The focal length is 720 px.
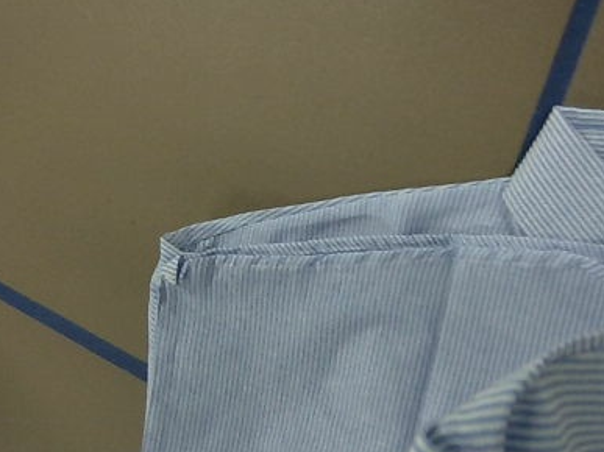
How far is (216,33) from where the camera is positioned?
1.212ft

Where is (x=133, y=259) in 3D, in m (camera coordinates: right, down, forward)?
(-0.092, 0.018, 0.398)

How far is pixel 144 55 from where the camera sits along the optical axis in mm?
390

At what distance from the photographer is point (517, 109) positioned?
309 mm

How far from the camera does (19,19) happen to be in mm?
428

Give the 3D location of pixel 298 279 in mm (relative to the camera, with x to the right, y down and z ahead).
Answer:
(-1, 26, 355)

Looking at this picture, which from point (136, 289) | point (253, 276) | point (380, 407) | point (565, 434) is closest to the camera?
point (565, 434)

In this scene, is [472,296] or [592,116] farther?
[472,296]

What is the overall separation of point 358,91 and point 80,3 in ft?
0.589

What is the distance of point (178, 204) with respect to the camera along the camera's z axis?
384 mm

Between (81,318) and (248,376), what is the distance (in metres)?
0.111

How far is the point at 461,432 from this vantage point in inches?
6.48

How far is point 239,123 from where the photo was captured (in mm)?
366

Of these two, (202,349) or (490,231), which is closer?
(490,231)

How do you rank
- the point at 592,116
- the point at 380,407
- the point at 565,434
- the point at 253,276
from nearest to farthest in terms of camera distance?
the point at 565,434, the point at 592,116, the point at 380,407, the point at 253,276

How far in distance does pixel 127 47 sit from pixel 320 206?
0.477 feet

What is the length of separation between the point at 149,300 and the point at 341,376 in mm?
116

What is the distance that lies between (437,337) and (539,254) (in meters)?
0.059

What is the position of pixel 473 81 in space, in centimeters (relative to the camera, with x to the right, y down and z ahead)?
(7.6, -6.4, 31.6)

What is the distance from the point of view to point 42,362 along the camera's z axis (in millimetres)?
430

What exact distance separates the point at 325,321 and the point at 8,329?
20.8cm

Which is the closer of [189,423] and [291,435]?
[291,435]

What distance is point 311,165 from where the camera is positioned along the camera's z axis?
1.151 feet
